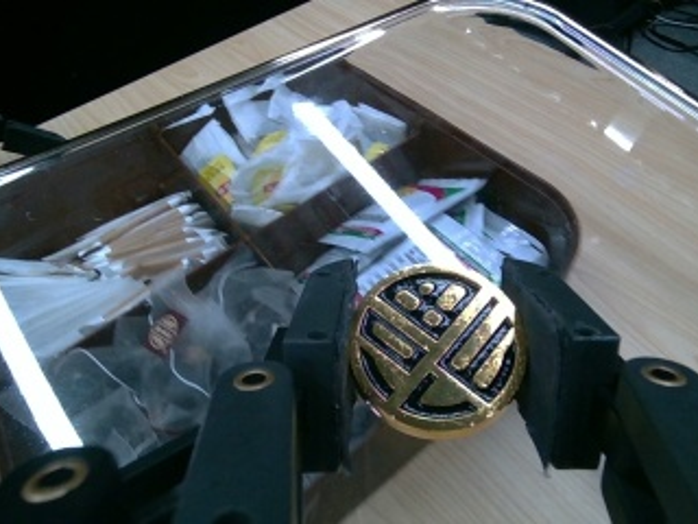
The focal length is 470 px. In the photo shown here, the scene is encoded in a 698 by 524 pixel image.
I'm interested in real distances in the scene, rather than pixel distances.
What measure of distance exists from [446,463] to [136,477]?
0.591ft

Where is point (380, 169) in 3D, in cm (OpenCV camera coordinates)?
(1.9, -5.3, 27.3)

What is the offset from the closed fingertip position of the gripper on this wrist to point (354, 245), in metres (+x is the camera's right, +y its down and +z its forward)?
(-0.015, -0.017, 0.127)

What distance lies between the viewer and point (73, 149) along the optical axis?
0.966 feet

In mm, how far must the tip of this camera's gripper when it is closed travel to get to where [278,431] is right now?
60

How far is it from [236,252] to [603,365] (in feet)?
0.650

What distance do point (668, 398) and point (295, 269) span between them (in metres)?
0.196

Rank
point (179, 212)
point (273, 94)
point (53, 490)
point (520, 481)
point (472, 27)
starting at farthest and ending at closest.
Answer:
point (472, 27) → point (273, 94) → point (179, 212) → point (520, 481) → point (53, 490)

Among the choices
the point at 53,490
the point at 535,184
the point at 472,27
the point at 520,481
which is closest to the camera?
the point at 53,490

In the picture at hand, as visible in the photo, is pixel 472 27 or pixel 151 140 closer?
pixel 151 140

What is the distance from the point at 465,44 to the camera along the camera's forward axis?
427 mm

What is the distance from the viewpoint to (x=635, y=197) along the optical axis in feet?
0.953

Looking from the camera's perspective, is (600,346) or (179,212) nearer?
(600,346)

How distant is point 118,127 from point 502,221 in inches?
9.39

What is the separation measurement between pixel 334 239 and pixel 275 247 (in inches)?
1.21

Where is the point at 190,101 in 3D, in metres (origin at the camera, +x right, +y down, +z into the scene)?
(-0.103, -0.105, 0.319)

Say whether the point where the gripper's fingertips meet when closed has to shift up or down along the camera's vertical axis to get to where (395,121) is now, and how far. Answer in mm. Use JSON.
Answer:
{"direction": "up", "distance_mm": 97}

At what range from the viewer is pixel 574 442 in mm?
73

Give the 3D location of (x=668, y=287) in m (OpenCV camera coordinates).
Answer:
(0.178, 0.014, 0.249)

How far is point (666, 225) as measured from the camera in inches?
10.77

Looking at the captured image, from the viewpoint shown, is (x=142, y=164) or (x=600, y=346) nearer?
(x=600, y=346)

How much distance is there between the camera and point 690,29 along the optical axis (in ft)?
5.005

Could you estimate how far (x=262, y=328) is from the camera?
20.8cm

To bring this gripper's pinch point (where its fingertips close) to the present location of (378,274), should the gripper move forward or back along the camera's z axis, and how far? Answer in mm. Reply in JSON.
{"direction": "forward", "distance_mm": 112}

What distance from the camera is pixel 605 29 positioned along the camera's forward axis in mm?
1428

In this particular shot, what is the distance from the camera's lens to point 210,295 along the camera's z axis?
223mm

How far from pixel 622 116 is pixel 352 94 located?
203 millimetres
